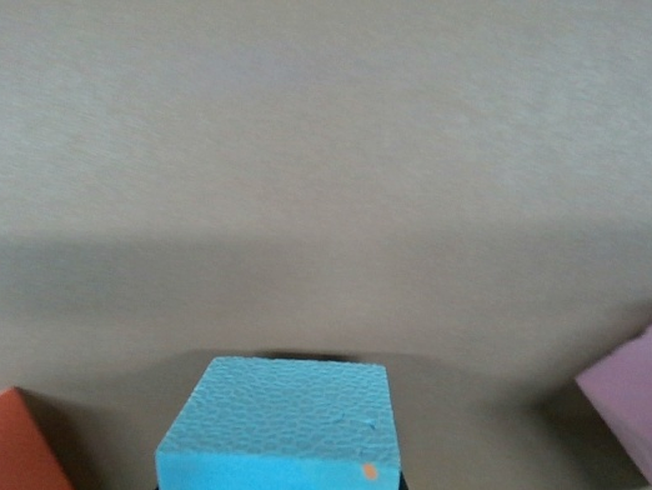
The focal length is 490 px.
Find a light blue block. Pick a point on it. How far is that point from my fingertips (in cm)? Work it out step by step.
Where the fingertips would meet: pixel (289, 488), depth ≈ 16.4 cm
Light blue block: pixel (279, 455), depth ≈ 11.5 cm
Forward = object depth - fingertip depth = 11.5 - 16.4 = -4.9 cm
Right of the fingertips ≈ 0.1 cm
Down from the fingertips ≈ -2.7 cm
Total distance = √(forward² + right² + down²) = √((-4.9)² + 0.1² + (-2.7)²) = 5.6 cm
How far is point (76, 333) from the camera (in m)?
0.19
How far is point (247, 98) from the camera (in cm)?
16.7
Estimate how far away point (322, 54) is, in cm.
16.2
